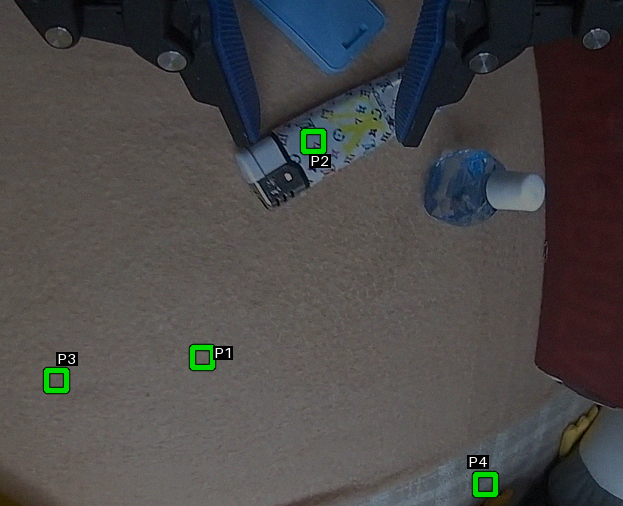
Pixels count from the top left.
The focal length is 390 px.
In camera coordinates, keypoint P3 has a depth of 11.9cm.
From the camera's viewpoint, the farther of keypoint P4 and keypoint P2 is keypoint P4.
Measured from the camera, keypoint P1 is 13.8cm away.
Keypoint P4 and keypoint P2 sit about 26.2cm from each other.
